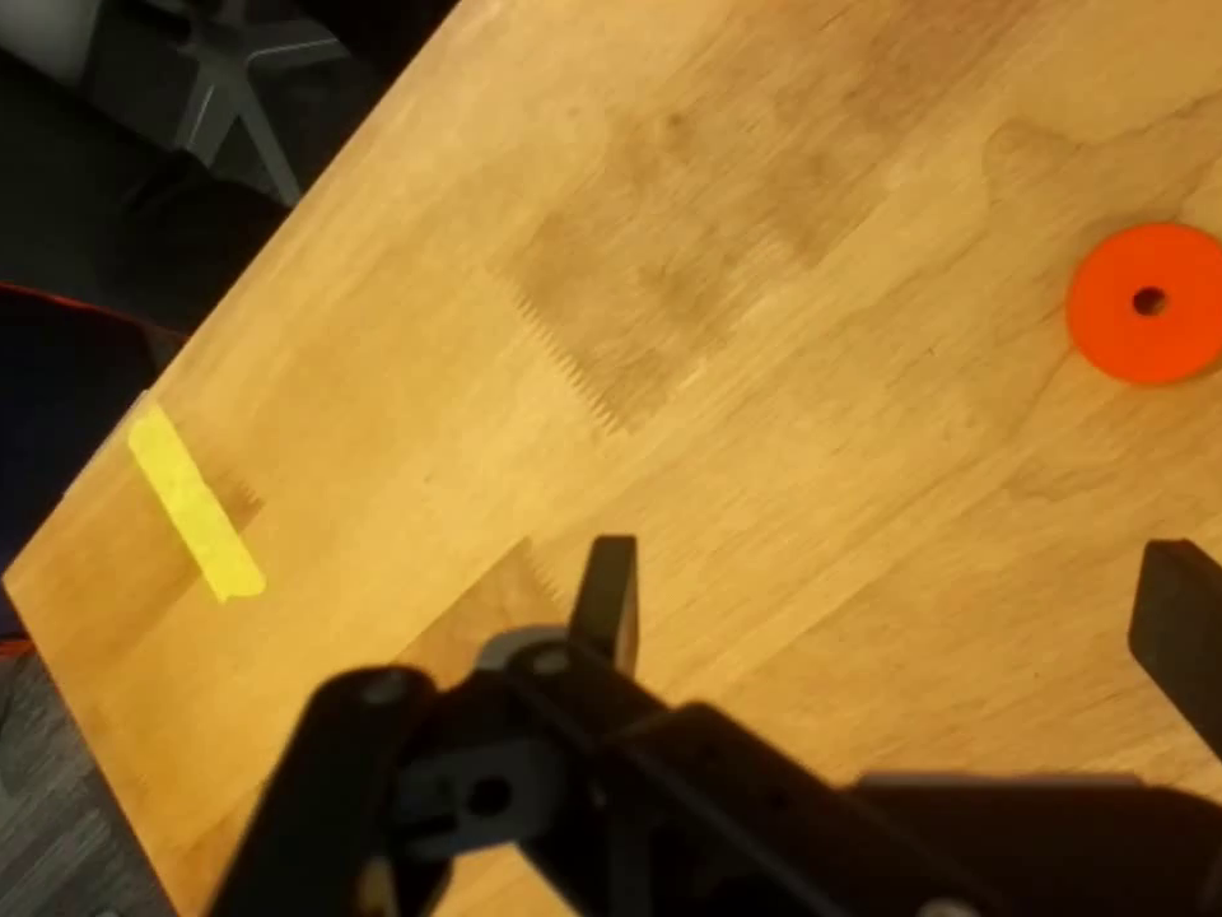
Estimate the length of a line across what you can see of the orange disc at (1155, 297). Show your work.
Real size ≈ 3.8 cm
Endpoints: (1155, 224), (1155, 383)
Size in pixels = 383 − 224 = 159 px
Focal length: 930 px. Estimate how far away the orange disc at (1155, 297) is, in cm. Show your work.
Distance from the camera = focal length × real size / size in pixels = 930 × 3.8 / 159 = 22.2 cm
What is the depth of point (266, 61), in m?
1.176
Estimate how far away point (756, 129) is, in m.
0.266
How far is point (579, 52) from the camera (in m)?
0.287
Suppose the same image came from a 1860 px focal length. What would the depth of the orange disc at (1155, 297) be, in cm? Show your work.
Distance from the camera = focal length × real size / size in pixels = 1860 × 3.8 / 159 = 44.5 cm
